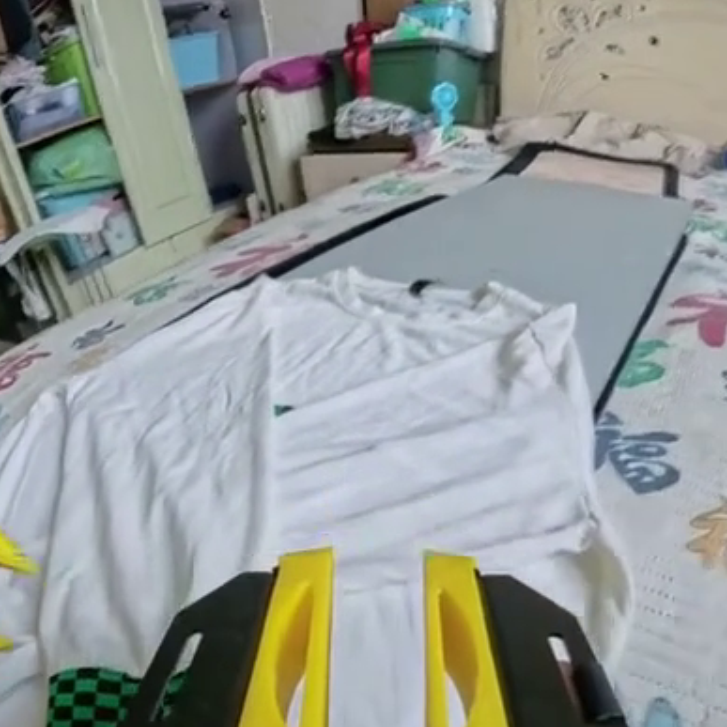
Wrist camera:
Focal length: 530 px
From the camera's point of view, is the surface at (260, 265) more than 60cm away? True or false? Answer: true
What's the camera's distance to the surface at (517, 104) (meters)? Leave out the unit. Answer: 2.473
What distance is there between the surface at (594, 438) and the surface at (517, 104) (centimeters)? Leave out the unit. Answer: 246.4
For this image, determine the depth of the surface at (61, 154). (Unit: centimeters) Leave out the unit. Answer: 277.4
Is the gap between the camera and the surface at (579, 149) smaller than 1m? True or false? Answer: false
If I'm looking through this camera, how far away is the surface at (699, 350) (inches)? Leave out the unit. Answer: 23.8
